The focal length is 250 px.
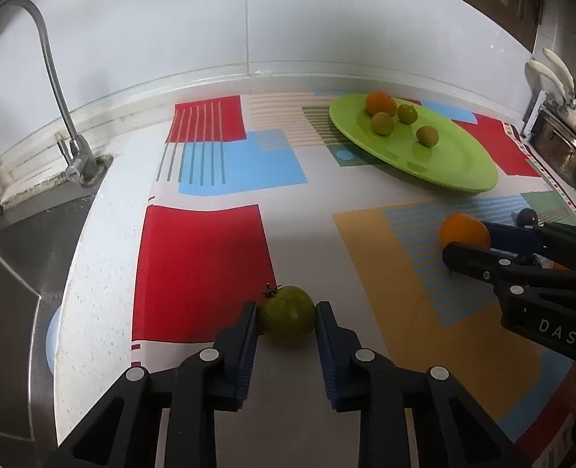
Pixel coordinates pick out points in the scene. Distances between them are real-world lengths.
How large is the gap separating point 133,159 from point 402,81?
402 millimetres

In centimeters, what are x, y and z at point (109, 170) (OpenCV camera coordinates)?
(-19.9, -7.4, 22.1)

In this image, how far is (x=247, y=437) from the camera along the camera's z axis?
86mm

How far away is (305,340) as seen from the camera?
120 millimetres

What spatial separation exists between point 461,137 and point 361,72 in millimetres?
173

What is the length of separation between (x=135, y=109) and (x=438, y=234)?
37.6cm

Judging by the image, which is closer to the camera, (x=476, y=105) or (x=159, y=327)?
(x=159, y=327)

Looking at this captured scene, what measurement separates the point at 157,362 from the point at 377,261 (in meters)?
0.14

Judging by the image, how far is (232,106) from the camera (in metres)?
0.28

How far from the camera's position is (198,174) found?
0.650ft

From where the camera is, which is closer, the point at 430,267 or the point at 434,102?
the point at 430,267

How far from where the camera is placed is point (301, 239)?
0.532 feet

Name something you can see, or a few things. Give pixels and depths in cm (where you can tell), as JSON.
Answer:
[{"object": "metal pot", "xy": [566, 148]}, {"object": "sink", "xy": [5, 294]}, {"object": "small green fruit", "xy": [288, 315], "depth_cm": 10.5}]

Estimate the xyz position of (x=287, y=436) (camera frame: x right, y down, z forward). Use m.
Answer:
(0.000, 0.093, 0.088)

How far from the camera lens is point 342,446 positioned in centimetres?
8.4

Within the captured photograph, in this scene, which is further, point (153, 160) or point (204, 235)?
point (153, 160)

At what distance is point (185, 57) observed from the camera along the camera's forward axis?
0.24 meters

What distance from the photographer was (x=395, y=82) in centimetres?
31.4
